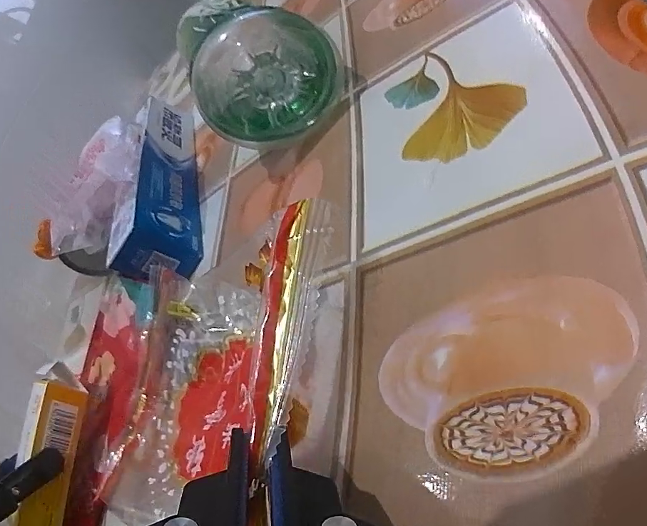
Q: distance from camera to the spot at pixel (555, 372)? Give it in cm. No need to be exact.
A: 9 cm
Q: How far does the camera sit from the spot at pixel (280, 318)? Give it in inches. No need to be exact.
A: 5 in
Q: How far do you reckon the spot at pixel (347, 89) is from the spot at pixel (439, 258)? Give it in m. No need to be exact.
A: 0.12 m
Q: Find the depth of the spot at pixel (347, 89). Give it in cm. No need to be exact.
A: 21 cm
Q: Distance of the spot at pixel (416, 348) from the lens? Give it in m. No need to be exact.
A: 0.12 m
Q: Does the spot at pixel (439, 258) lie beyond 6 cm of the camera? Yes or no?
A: yes
